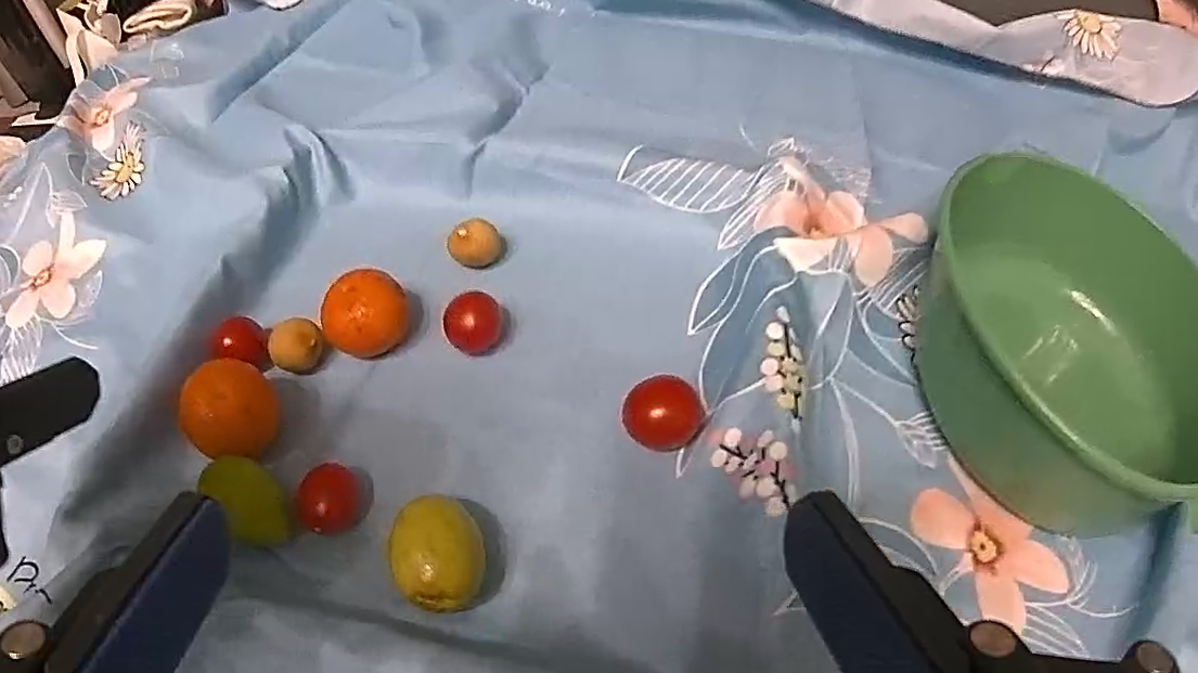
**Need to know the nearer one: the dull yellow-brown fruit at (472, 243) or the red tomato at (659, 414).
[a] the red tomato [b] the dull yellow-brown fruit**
a

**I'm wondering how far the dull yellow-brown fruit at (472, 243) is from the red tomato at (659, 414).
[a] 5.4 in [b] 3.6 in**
a

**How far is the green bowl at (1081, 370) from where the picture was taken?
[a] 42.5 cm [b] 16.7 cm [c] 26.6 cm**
c

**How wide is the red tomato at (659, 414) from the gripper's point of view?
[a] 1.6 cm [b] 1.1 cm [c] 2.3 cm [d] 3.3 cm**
d

